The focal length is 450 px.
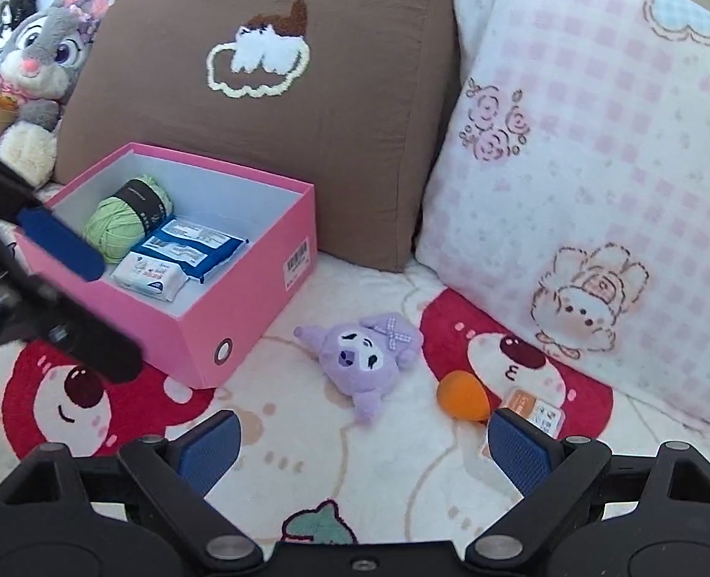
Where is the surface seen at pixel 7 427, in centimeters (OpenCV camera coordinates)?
(-34.0, 12.9, 33.1)

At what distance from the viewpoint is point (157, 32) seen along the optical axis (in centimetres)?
52.0

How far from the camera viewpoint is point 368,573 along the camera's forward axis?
0.050 meters

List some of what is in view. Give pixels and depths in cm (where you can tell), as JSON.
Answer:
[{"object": "blue packet", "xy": [197, 247], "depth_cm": 50.3}, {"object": "small white-and-orange box", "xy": [535, 409]}, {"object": "orange egg-shaped sponge", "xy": [463, 394], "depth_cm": 37.2}, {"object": "pink box", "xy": [270, 282], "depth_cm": 42.4}, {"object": "purple plush", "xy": [360, 355], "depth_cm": 39.3}, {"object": "white tissue pack", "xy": [148, 275], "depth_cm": 46.9}]

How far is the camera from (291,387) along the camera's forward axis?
1.335ft

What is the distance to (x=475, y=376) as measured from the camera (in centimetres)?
42.0

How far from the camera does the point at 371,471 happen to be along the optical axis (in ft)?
1.146

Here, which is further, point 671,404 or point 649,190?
point 671,404

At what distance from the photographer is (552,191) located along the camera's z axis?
1.225 feet

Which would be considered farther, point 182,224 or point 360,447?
point 182,224

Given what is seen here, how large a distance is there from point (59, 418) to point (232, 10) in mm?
491

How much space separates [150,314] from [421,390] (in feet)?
0.806

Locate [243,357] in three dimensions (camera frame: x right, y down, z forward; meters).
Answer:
(-0.107, 0.066, 0.424)

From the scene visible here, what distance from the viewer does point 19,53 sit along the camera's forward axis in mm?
541

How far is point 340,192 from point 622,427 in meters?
0.376

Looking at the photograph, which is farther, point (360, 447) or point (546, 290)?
point (546, 290)

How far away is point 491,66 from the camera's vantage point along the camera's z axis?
0.358m

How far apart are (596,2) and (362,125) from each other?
0.252 metres
